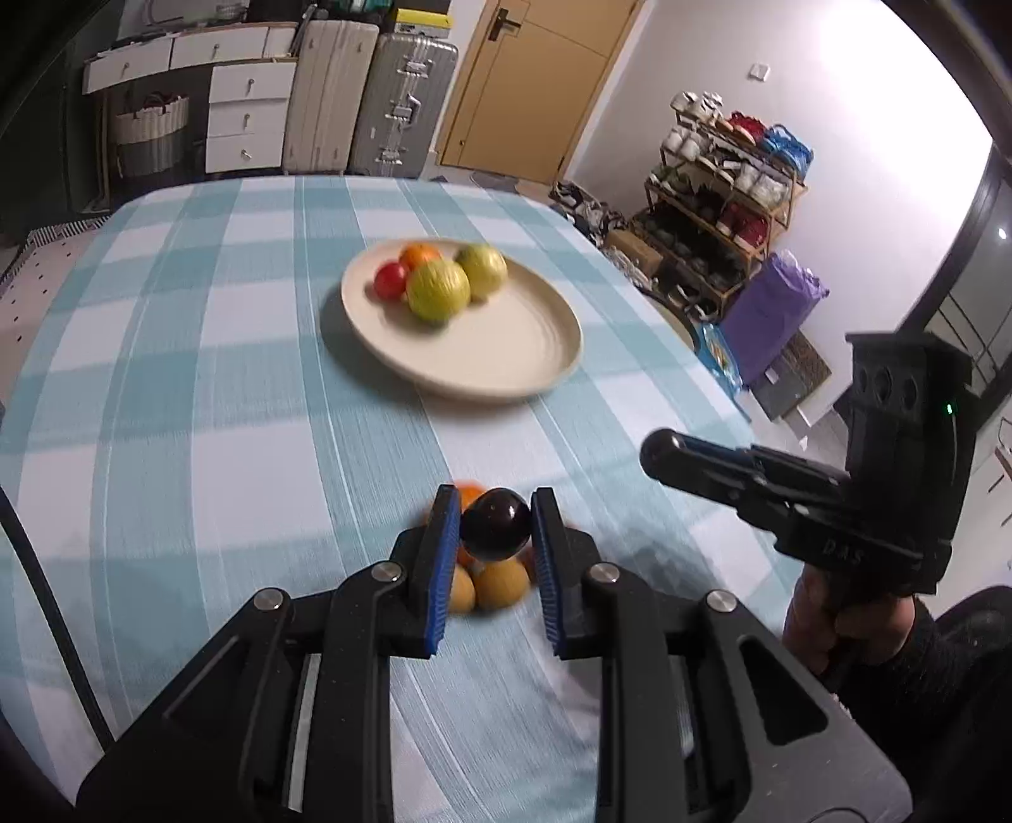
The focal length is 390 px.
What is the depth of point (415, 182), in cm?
51.6
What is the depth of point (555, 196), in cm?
212.6
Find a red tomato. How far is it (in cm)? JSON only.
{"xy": [391, 278], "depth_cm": 28.8}
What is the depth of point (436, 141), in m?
1.873
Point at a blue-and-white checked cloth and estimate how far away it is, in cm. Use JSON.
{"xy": [191, 455], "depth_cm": 16.9}
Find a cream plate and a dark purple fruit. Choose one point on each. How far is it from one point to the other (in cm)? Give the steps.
Cream plate: pixel (514, 344), depth ≈ 32.0 cm
Dark purple fruit: pixel (497, 521), depth ≈ 11.9 cm
Difference across the image ≈ 8.4 cm
Depth difference = 32.0 - 11.9 = 20.1 cm
Distance = √(difference across the image² + depth difference²) = √(8.4² + 20.1²) = 21.8 cm
